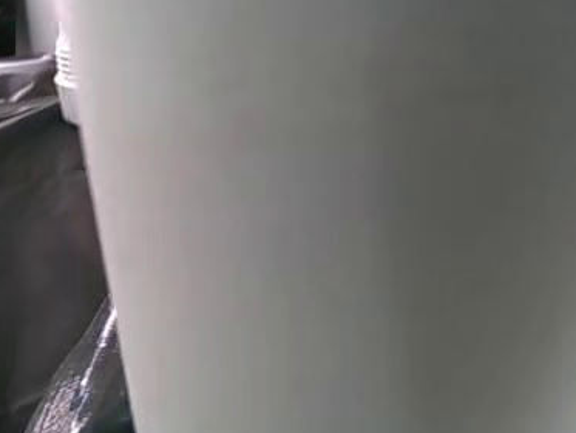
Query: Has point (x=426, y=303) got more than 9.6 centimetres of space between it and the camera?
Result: Nope
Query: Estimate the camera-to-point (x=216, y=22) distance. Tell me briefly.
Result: It's about 4.3 centimetres away.
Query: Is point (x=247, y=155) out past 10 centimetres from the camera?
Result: Nope
